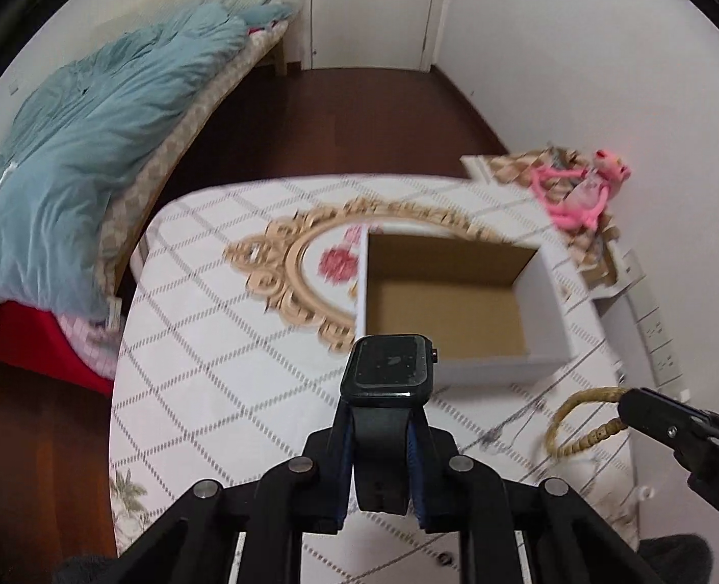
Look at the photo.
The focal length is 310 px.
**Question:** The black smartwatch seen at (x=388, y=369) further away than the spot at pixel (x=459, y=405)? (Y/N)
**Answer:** N

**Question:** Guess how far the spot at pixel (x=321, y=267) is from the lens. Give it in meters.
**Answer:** Approximately 0.330 m.

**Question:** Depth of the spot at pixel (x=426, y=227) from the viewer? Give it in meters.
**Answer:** Close to 0.367 m.

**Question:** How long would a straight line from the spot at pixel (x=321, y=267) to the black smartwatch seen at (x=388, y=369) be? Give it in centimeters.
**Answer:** Straight line: 23.0 cm.

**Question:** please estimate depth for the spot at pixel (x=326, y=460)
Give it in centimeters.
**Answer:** Its depth is about 8.0 cm.

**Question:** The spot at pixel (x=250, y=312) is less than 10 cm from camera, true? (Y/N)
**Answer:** N

